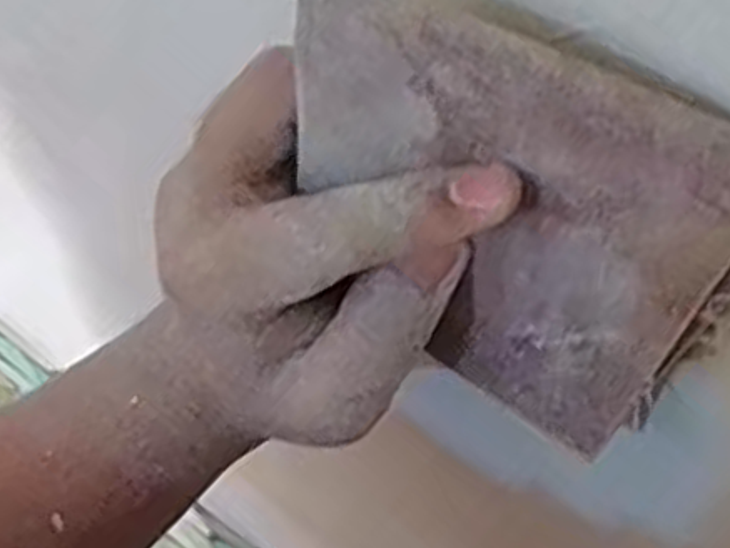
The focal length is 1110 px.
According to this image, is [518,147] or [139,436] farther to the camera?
[139,436]

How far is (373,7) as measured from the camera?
0.720 ft

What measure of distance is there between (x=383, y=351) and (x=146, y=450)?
0.352 feet

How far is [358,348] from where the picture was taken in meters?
0.274

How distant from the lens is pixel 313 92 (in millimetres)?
247

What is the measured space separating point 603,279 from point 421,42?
0.070 meters

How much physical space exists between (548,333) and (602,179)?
6.3 centimetres

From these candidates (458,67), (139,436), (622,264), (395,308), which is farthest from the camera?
(139,436)

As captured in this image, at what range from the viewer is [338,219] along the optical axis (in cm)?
24.7

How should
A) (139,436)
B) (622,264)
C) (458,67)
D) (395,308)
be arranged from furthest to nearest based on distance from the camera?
(139,436) → (395,308) → (622,264) → (458,67)

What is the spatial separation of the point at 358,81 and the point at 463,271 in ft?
0.200

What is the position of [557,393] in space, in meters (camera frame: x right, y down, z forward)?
(0.050, 0.031, 0.290)

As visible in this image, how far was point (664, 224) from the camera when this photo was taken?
22.3 cm

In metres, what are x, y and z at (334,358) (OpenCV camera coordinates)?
(-0.008, 0.021, 0.277)

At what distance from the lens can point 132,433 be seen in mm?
345

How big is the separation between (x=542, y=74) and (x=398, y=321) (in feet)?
0.260

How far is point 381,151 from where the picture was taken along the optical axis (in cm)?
25.3

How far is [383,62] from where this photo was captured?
229mm

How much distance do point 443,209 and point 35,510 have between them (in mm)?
196

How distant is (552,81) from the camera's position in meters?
0.213

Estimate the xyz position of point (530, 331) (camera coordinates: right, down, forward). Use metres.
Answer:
(0.041, 0.014, 0.279)

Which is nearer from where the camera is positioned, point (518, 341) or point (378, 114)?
point (378, 114)

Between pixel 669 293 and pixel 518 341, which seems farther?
pixel 518 341
